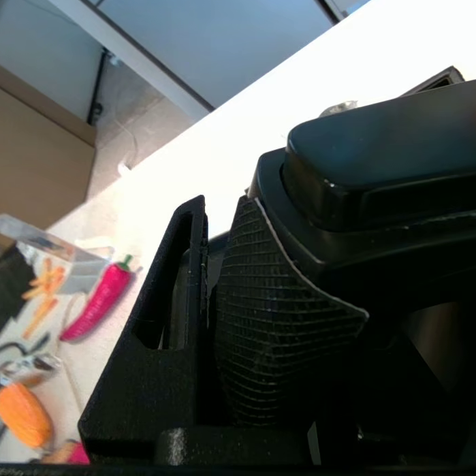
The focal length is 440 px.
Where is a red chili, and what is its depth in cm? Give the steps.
Position in the image: (116, 277)
Endpoints: (73, 340), (131, 256)
Apparent span = sqrt((131 - 73)**2 + (340 - 256)**2) = 102 px
True span ~ 14.3 cm
Depth = focal length * true span / apparent span = 440 * 14.3 / 102 = 61.7 cm
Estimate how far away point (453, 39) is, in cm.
37.4
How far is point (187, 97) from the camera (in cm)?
204.8
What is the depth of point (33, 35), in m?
3.387
